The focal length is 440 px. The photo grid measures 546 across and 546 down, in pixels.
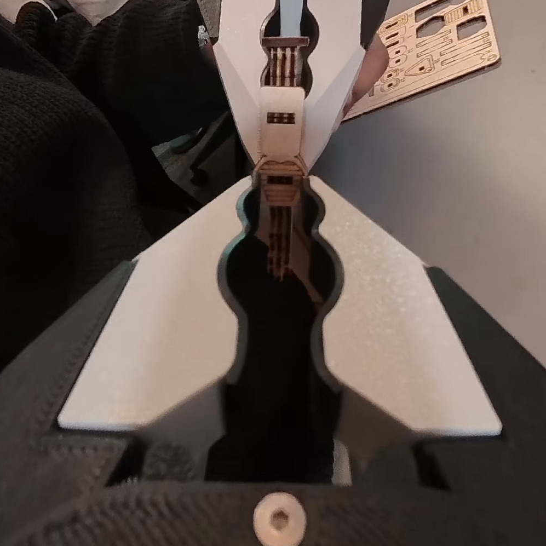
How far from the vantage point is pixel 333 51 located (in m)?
0.173

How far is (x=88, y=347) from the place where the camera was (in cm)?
7.8

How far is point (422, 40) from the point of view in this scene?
26.9cm

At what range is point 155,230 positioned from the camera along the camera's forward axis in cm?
28.9

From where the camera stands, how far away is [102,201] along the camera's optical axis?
10.35 inches

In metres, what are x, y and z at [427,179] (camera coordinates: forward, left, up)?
(0.221, -0.080, 0.049)

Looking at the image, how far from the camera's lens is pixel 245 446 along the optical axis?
8.44 inches

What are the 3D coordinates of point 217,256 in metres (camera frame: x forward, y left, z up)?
(0.097, 0.012, 0.004)

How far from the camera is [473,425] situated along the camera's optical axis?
67 millimetres

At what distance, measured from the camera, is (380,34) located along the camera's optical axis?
0.991ft

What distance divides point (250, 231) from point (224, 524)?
7.8 cm

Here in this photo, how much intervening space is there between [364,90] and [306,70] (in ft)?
0.192

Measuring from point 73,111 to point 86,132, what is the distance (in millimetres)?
14

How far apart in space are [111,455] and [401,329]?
0.164 ft

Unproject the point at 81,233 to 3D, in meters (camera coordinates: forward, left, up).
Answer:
(0.248, 0.107, 0.024)

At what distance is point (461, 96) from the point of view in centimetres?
23.2
